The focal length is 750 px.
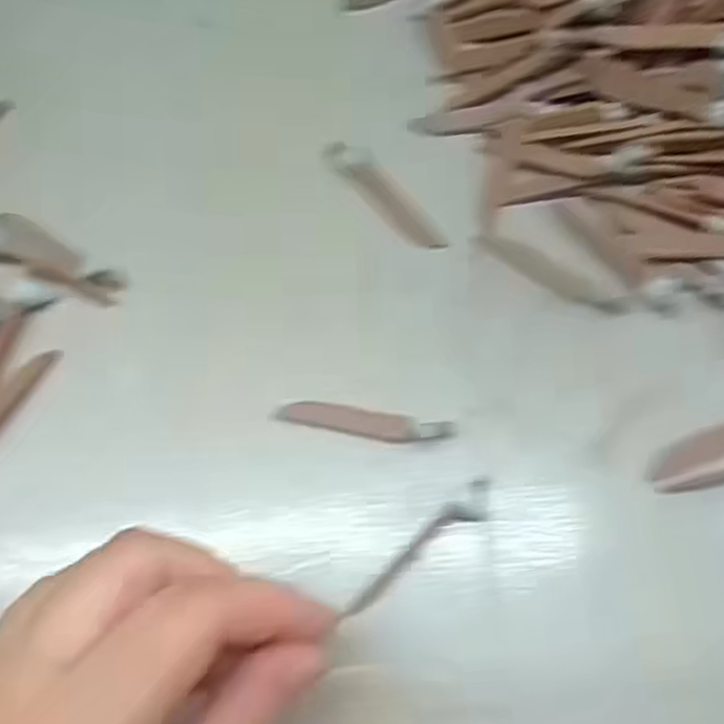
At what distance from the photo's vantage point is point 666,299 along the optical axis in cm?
27.0

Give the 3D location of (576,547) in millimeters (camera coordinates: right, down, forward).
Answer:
(69, 60, 243)

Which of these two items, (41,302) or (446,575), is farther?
(41,302)

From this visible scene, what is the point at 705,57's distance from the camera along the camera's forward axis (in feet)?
0.917

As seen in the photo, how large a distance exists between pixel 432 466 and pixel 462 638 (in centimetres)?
5.4

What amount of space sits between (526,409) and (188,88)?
19.8 centimetres

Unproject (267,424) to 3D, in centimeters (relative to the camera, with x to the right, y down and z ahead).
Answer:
(-3.2, 2.1, 25.7)

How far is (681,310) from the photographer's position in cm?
26.9

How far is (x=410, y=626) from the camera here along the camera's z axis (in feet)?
0.772

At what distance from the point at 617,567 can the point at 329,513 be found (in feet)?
0.309

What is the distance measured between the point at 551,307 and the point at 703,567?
0.325 ft

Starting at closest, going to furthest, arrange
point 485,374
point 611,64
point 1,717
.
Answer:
1. point 1,717
2. point 485,374
3. point 611,64

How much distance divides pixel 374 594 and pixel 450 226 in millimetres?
137

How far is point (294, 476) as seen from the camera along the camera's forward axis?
0.253 meters

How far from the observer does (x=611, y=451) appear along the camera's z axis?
0.255 meters

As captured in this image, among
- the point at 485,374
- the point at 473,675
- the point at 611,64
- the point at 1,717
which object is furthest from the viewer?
the point at 611,64

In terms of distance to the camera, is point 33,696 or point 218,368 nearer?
point 33,696

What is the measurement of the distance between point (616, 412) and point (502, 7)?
0.170 m

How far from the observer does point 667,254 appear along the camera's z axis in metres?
0.273

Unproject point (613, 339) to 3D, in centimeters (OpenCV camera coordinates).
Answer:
(9.0, -0.8, 26.8)

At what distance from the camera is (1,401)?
0.848 ft

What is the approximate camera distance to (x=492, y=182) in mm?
290
